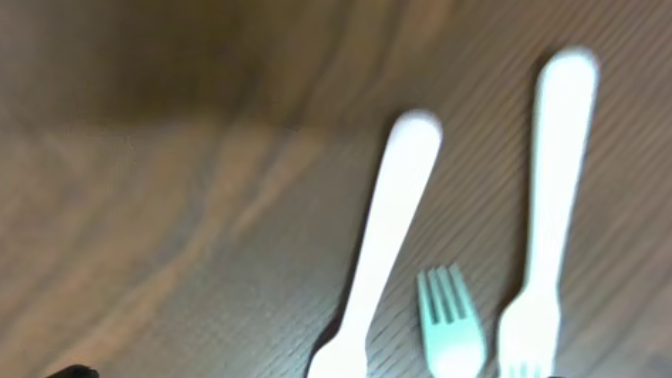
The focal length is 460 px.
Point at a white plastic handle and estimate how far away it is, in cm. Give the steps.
Location: (414, 141)
Endpoints: (345, 335), (425, 112)
Size in pixels = √((425 - 345)² + (335 - 112)²) = 237 px
True size ≈ 10.4 cm
Distance from the camera = focal length × true size / size in pixels = 460 × 10.4 / 237 = 20.2 cm
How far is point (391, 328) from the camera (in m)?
0.216
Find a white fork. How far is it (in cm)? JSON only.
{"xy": [568, 77], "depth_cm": 20.1}
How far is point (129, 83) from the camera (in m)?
0.204
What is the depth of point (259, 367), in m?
0.218
